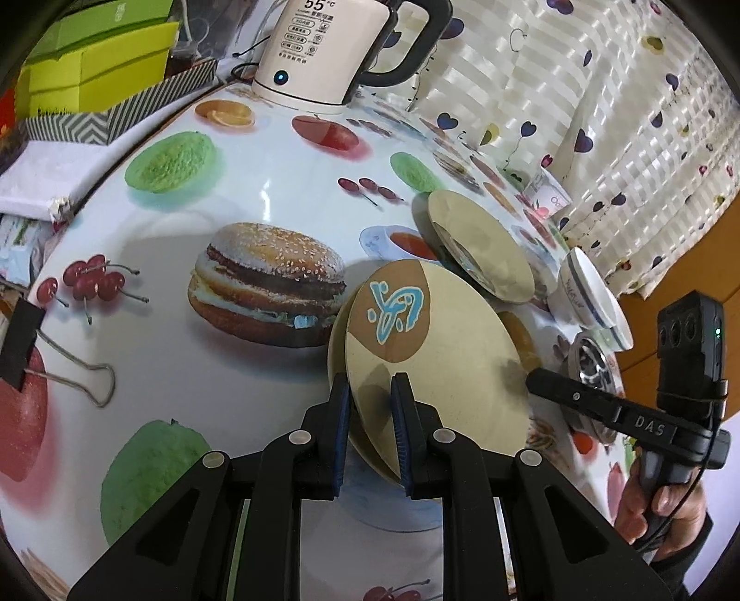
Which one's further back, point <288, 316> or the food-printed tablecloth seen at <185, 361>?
point <288, 316>
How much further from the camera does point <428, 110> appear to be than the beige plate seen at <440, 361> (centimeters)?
32.0 cm
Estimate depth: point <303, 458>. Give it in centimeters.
7.1 cm
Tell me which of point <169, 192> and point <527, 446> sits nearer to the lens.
point <169, 192>
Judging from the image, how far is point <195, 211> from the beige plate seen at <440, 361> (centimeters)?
18.4 cm
